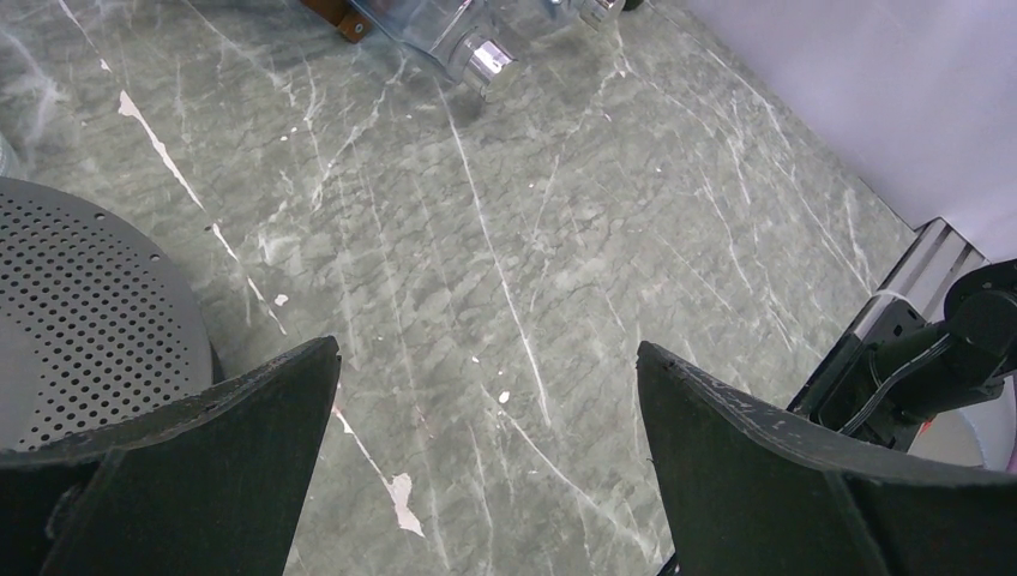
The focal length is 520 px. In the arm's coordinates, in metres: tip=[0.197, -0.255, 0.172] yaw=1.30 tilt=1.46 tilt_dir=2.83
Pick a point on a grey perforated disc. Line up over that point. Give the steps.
Grey perforated disc: at (103, 339)
Where the gripper would land: (394, 473)
Error right in the picture ~ -0.128 m
Error up in the picture ~ 0.025 m
Picture right, in the arm's axes = (cos(yaw), sin(yaw)) = (cos(1.30), sin(1.30)) = (0.267, 0.964)
Picture up, in the arm's axes = (-sin(yaw), cos(yaw)) = (-0.964, 0.267)
Move = error right * picture right + error up * picture up = -0.128 * (0.267, 0.964) + 0.025 * (-0.964, 0.267) = (-0.058, -0.117) m
Target = tip + move = (0.197, -0.255) + (-0.058, -0.117) = (0.139, -0.372) m
Distance to move = sqrt((-0.058)**2 + (-0.117)**2) = 0.131 m
Lined up to begin with (within 0.02 m)? 0.131 >= 0.02, so no
